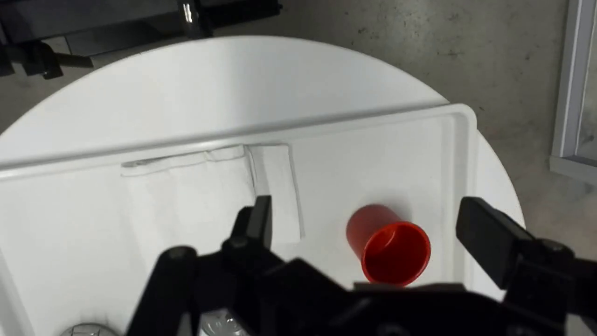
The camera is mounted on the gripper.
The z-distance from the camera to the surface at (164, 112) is 41.4 cm.
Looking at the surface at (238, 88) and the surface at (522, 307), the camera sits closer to the surface at (522, 307).
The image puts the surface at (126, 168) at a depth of 40.8 cm.
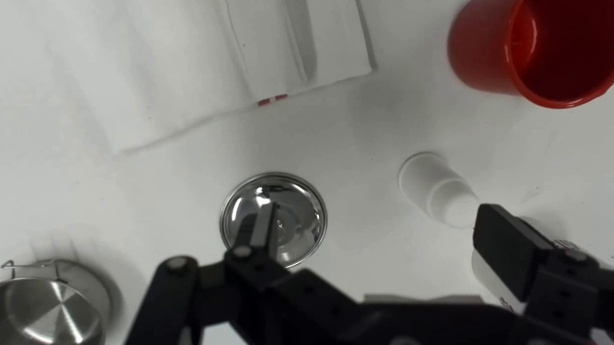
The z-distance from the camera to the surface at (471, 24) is 25.6 cm.
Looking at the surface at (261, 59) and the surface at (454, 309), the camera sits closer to the surface at (454, 309).
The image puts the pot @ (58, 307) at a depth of 31.4 cm.
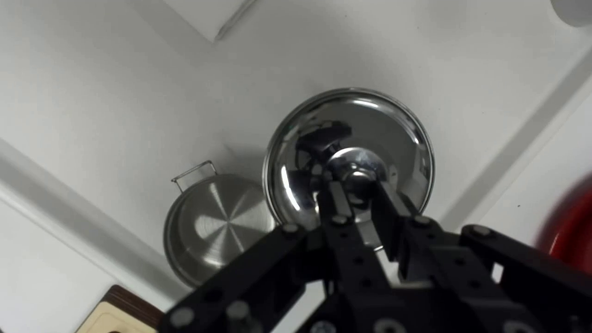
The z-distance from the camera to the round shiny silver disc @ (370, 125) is 19.0 cm.
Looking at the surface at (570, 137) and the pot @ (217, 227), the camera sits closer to the pot @ (217, 227).
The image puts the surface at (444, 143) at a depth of 33.5 cm.
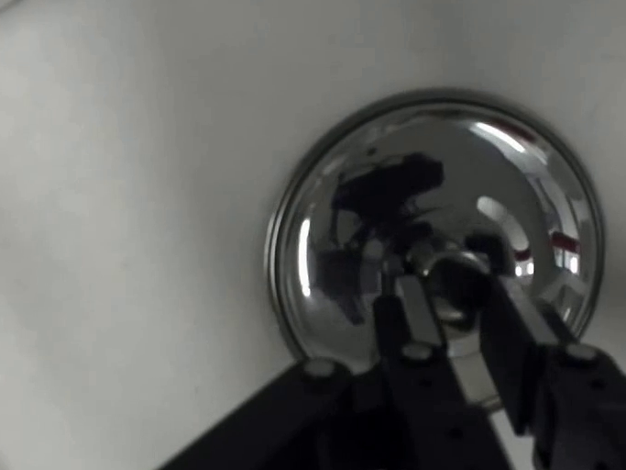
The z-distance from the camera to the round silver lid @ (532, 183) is 17.8 cm.
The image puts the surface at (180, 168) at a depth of 17.9 cm.
